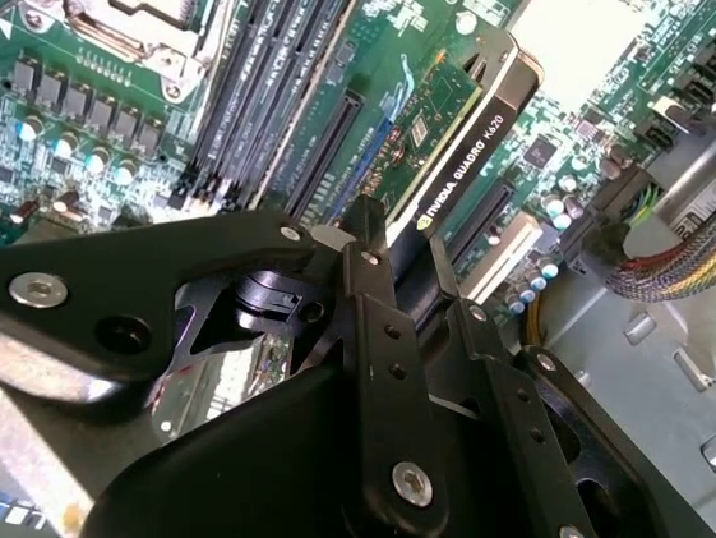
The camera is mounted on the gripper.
I want the one farther from the camera, the surface at (162,168) or the gpu near (457,143).
the surface at (162,168)
Camera-wise, the surface at (698,325) or the surface at (148,196), which is closer?
the surface at (698,325)
What's the camera depth reading for the surface at (659,436)?
approximately 0.183 m
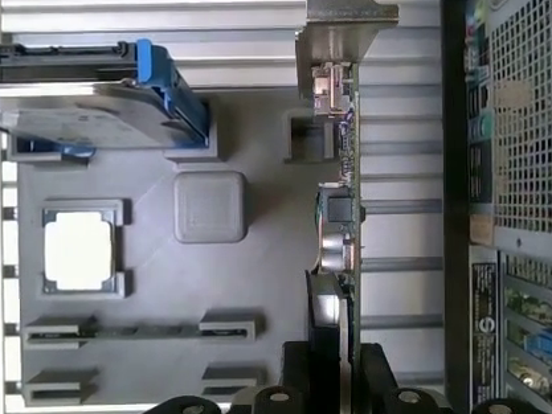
I want the one farther from the camera, the processor chip near (85,250) or the computer case near (534,74).
the processor chip
Camera-wise, the grey tray near (138,287) or the hard drive near (58,94), which is closer?
the hard drive
What's the camera depth reading for the surface at (437,217)?
approximately 0.351 m
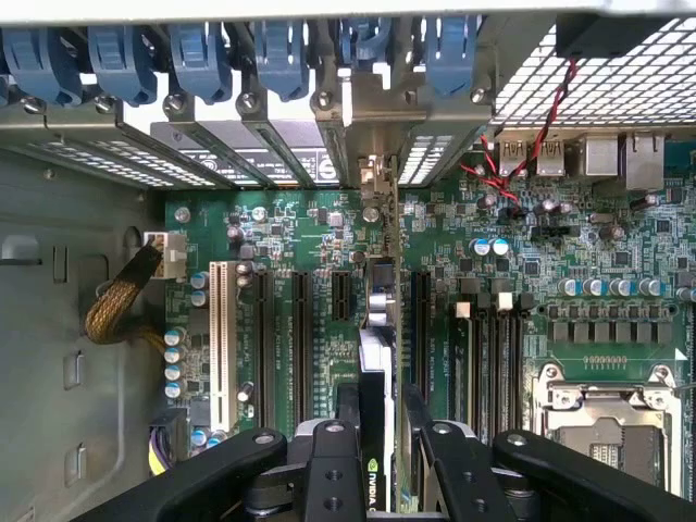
I want the one farther from the camera, the processor socket near (604,419) or the gpu near (377,315).
the processor socket
Camera-wise, the surface at (349,244) or the surface at (494,463), which is closer?
the surface at (494,463)
What's the camera depth reading for the surface at (145,463)?
approximately 0.218 m
